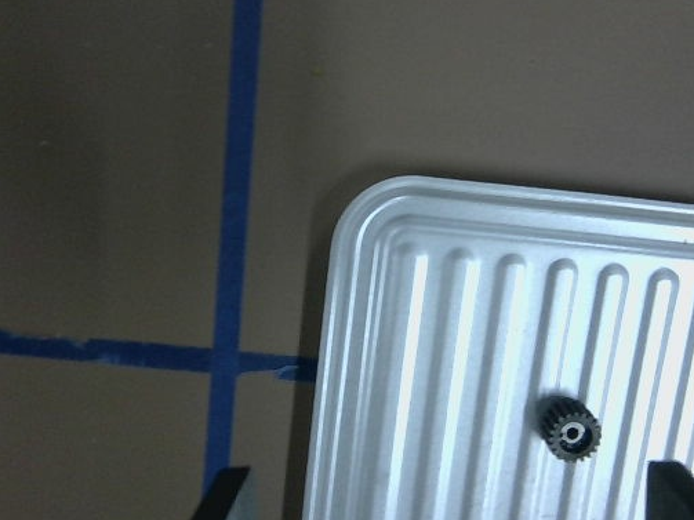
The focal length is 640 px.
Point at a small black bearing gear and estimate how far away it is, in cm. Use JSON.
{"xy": [569, 426], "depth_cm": 24.9}
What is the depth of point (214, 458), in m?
0.254
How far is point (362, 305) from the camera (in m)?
0.247
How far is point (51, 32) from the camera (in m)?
0.227
